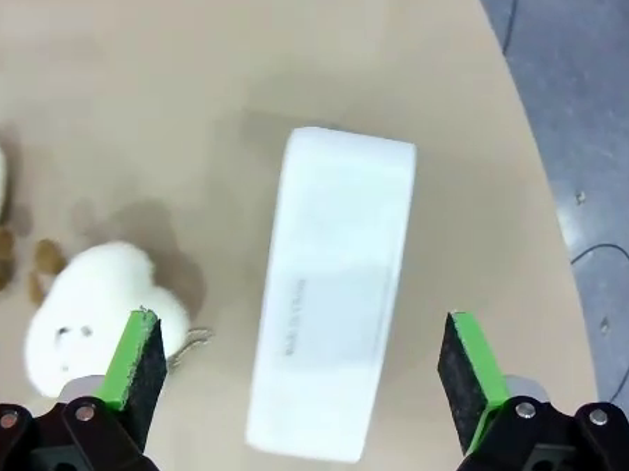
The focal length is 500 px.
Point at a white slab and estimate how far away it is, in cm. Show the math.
Position in the image: (331, 289)
Edges: (265, 286), (393, 305)
Size in the image = √((393 - 265)² + (305 - 286)²) = 129 px
Actual size ≈ 4.8 cm
Distance = focal length × actual size / size in the image = 500 × 4.8 / 129 = 18.6 cm
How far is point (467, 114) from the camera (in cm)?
23.4
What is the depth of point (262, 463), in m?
0.251
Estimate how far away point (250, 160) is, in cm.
25.0
